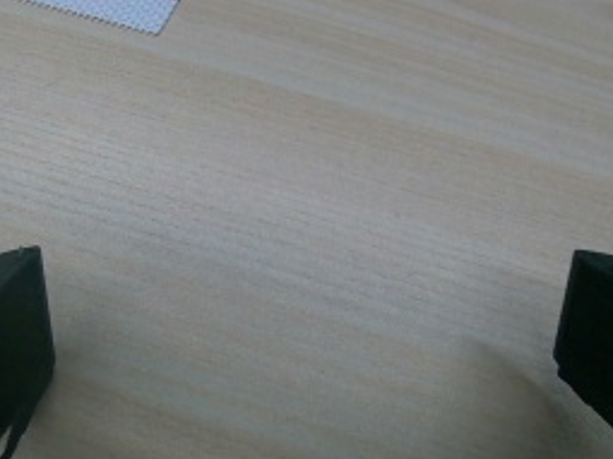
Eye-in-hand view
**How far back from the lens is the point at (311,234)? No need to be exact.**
11cm.

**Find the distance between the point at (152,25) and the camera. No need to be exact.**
14cm.

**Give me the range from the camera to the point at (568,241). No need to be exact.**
12cm.

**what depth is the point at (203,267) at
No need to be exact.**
11cm.

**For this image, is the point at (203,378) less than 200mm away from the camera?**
Yes.

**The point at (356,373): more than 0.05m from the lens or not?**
Yes.

